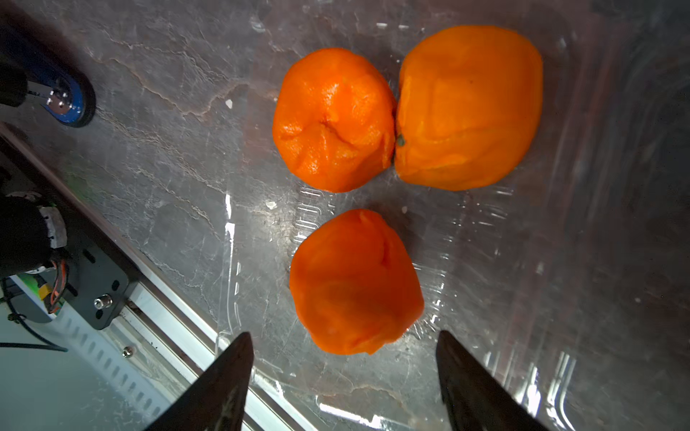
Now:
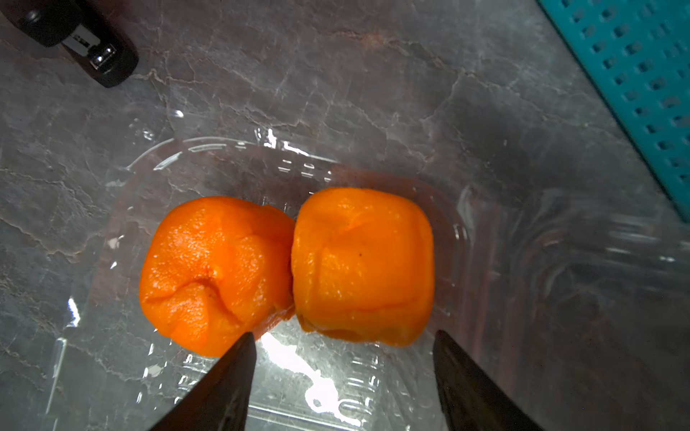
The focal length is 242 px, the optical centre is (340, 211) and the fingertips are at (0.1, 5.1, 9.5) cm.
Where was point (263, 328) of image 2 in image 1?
[373, 160]
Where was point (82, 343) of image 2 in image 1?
[217, 184]
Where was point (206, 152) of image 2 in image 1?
[302, 8]
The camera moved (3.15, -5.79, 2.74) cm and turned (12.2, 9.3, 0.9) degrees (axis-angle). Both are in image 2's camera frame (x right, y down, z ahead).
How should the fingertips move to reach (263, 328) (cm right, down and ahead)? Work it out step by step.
In image 1: (373, 160)
Lens distortion: small, but non-square pixels can throw off triangulation
Depth ≈ 11.0 cm
Right of the camera ≈ -3.5 cm
Down from the camera ≈ 4.9 cm
From the fingertips = (right, down, depth) − fingertips = (-3.5, 4.9, 11.0) − (0.1, 5.1, 9.5) = (-3.6, -0.2, 1.5) cm
Is that point where the fingertips would close? maybe
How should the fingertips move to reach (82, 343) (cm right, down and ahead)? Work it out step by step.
In image 1: (217, 184)
Lens distortion: small, but non-square pixels can throw off triangulation
Depth ≈ 15.6 cm
Right of the camera ≈ -16.7 cm
Down from the camera ≈ 8.0 cm
From the fingertips = (right, down, depth) − fingertips = (-16.7, 8.0, 15.6) − (0.1, 5.1, 9.5) = (-16.8, 2.9, 6.1) cm
Is that point where the fingertips would close? no
